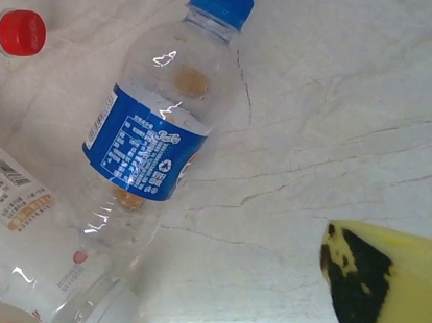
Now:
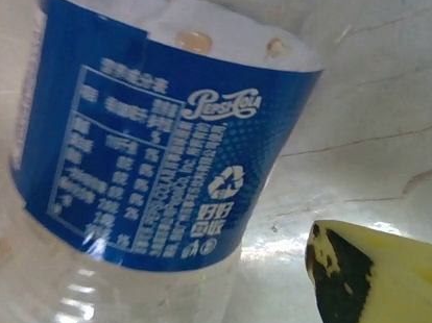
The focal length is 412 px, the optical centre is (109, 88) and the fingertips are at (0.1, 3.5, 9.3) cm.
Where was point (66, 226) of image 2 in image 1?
[106, 170]
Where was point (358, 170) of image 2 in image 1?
[224, 192]
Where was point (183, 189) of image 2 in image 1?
[150, 163]
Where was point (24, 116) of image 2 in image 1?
[97, 129]
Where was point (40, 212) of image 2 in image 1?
[97, 164]
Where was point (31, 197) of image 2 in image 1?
[94, 159]
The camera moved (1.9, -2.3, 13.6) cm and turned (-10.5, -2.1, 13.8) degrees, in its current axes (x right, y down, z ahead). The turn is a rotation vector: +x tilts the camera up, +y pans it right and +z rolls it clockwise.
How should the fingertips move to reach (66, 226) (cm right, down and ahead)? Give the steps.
Match in image 1: (106, 170)
Lens distortion: small
Without the rotation = (106, 170) rotated by (10.5, 2.1, -13.8) degrees = (131, 91)
Shift in y = 91 - 226 = -135 px
Pixels from centre = 91 - 88 = 3 px
Depth = (focal length * move down - pixels from centre * move ahead) / shift = (412 * (-2.3) - 3 * 13.6) / (-135) = (-947.6 - 40.8) / (-135) = -988.4 / (-135) = 7.3 cm
Right of the camera = (x - centre x) * depth / focal length = (66 - 109) * 7.3 / 412 = -0.8 cm
Down from the camera = (y - centre y) * depth / focal length = (226 - 88) * 7.3 / 412 = 2.4 cm
From the fingertips = (right, down, depth) - fingertips = (-0.8, 2.4, 7.3) - (0.1, 3.5, 9.3) = (-0.9, -1.1, -2.0) cm
Between the fingers? no
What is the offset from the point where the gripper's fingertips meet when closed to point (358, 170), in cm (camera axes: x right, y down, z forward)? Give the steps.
Match in image 1: (224, 192)
Lens distortion: small
Without the rotation = (224, 192) rotated by (10.5, 2.1, -13.8) degrees = (250, 84)
Shift in x = 250 - 358 = -108 px
Pixels from centre = 250 - 109 = 141 px
Depth = (focal length * move right - pixels from centre * move ahead) / shift = (412 * 1.9 - 141 * 13.6) / (-108) = (782.8 - 1917.6) / (-108) = -1134.8 / (-108) = 10.5 cm
Right of the camera = (x - centre x) * depth / focal length = (358 - 109) * 10.5 / 412 = 6.3 cm
Down from the camera = (y - centre y) * depth / focal length = (170 - 88) * 10.5 / 412 = 2.1 cm
From the fingertips = (right, down, depth) - fingertips = (6.3, 2.1, 10.5) - (0.1, 3.5, 9.3) = (6.2, -1.4, 1.2) cm
Between the fingers? no
